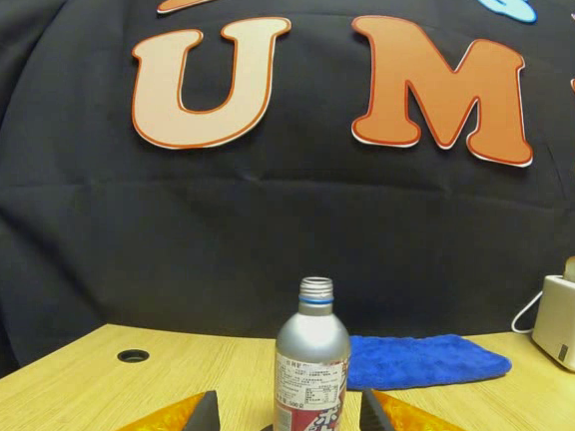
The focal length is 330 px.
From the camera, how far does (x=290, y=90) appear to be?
535 mm

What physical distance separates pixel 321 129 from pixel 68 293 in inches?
24.86

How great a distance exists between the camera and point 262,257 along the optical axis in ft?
1.779

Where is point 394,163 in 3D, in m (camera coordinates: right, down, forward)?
(0.183, -0.107, 0.525)

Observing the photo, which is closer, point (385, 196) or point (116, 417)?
point (116, 417)

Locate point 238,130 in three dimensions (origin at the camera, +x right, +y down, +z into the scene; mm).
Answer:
(-84, -172, 537)

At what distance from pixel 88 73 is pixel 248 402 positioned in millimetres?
797

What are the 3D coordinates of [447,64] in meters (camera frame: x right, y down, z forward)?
(0.308, -0.352, 0.504)

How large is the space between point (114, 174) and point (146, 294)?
274 mm

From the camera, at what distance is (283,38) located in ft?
1.760

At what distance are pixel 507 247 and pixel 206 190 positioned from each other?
0.591 m

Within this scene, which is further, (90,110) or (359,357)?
(90,110)

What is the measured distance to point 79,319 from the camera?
1.779ft

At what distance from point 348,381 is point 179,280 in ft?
1.173

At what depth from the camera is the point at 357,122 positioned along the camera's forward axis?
523 millimetres

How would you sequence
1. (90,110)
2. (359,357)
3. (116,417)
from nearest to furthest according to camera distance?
(116,417)
(359,357)
(90,110)

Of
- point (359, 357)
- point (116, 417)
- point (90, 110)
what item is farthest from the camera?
point (90, 110)

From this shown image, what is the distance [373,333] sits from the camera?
1.763 ft

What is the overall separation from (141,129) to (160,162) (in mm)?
92

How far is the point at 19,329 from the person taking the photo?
51.0cm

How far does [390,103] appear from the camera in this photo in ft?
1.694

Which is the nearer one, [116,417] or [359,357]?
[116,417]

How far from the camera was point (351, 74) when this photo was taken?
525 mm
